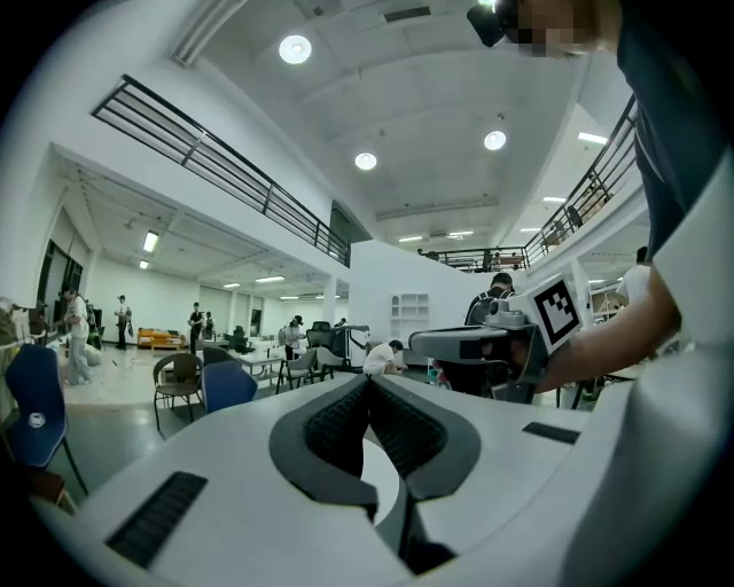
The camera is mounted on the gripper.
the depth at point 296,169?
154.2 in
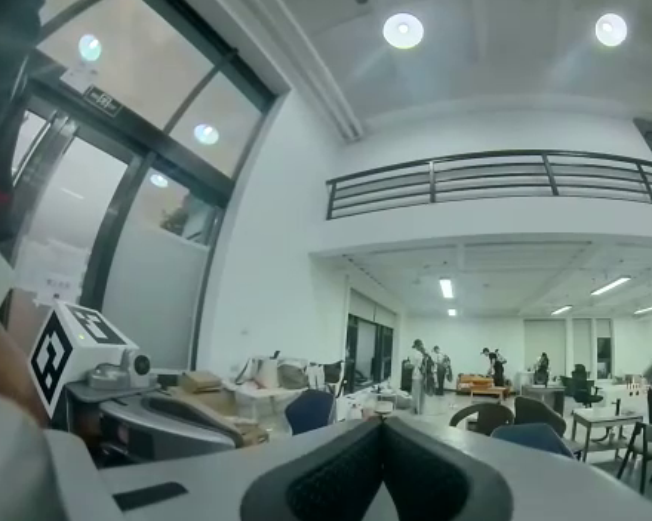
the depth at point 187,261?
96.9 in
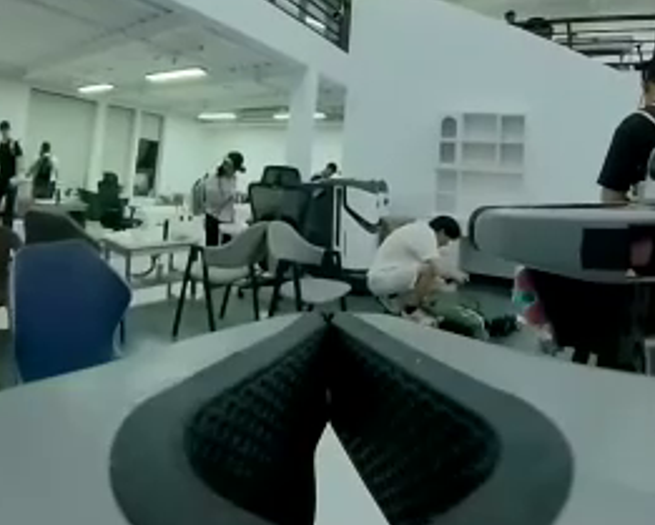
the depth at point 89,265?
51.2 in
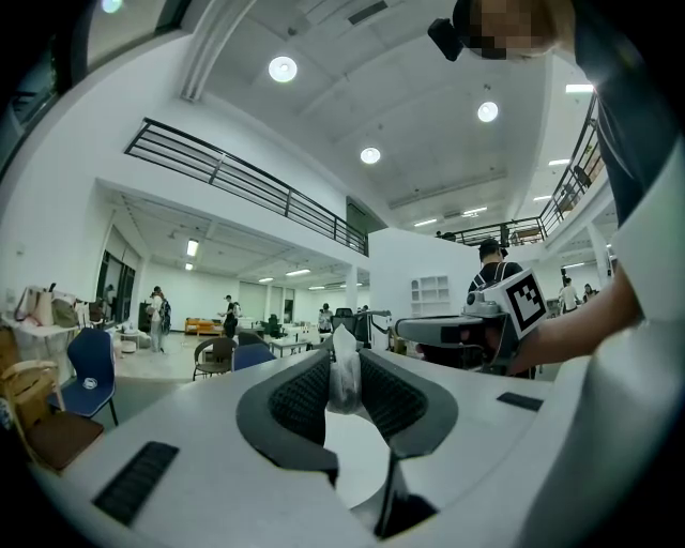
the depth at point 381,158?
215.2 in
